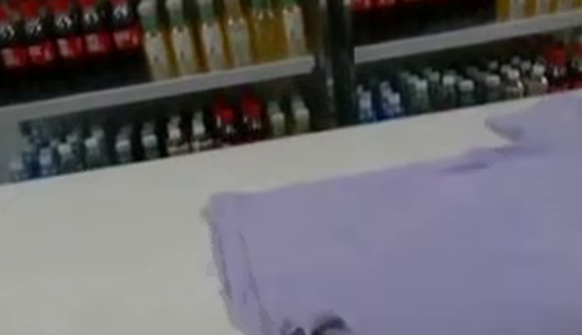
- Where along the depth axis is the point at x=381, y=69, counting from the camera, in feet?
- I'd estimate 5.6 ft.
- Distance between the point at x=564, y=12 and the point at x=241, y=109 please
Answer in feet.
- approx 3.1 ft
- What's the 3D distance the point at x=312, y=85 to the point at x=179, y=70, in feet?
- 1.2 ft
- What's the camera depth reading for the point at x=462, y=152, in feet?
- Approximately 1.9 ft.
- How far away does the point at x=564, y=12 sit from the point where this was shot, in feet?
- It's roughly 5.0 ft from the lens.
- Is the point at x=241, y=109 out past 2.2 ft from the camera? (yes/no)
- yes
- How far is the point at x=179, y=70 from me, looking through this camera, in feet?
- The camera is 4.6 ft from the point at x=179, y=70.
